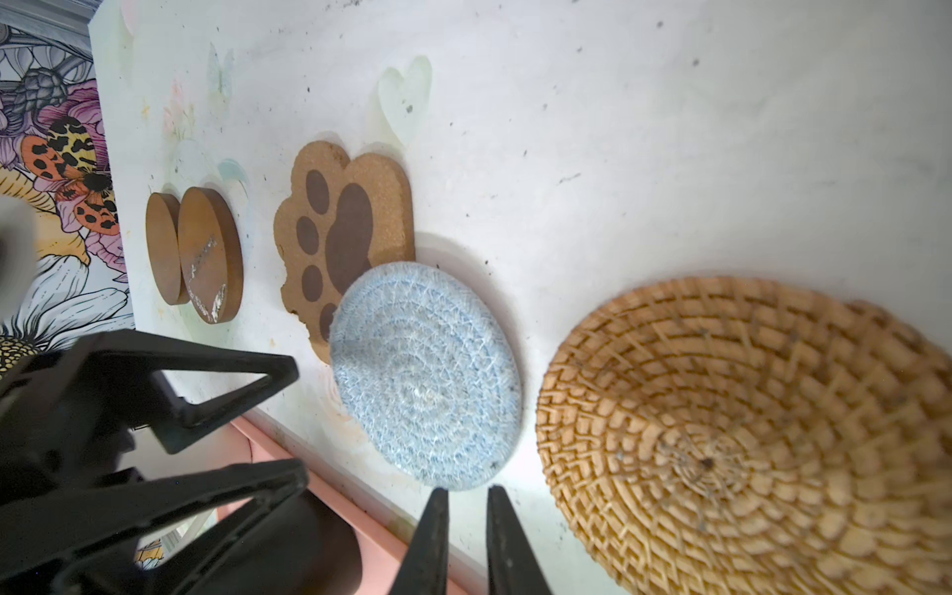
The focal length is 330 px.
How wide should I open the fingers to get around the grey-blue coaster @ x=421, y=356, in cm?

10.6 cm

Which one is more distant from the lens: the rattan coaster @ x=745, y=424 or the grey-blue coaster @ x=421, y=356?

the grey-blue coaster

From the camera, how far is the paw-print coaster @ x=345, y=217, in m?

0.176 m

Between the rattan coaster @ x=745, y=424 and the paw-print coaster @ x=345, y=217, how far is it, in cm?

18.0 cm

